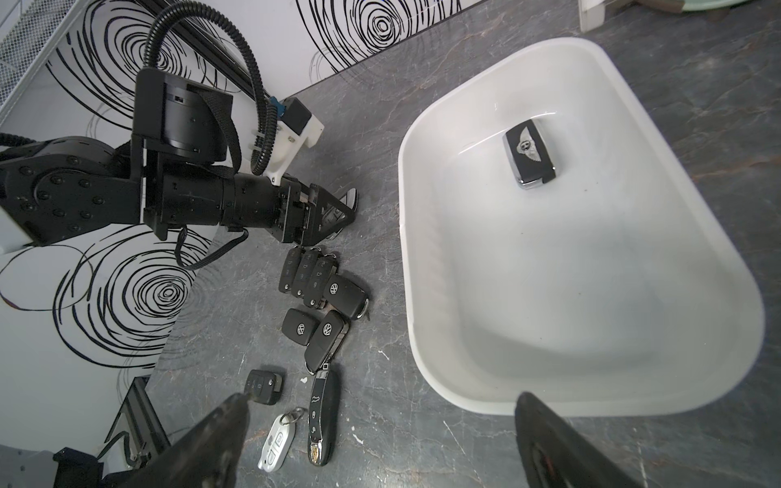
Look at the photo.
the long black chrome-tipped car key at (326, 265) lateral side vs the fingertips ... Left.
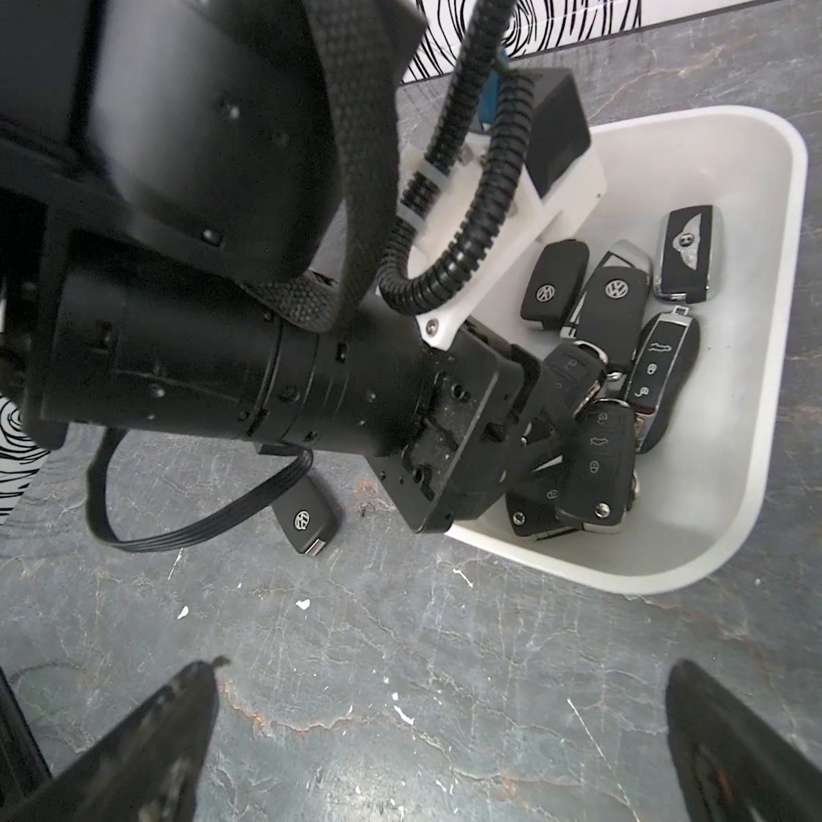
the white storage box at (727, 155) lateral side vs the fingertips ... Right.
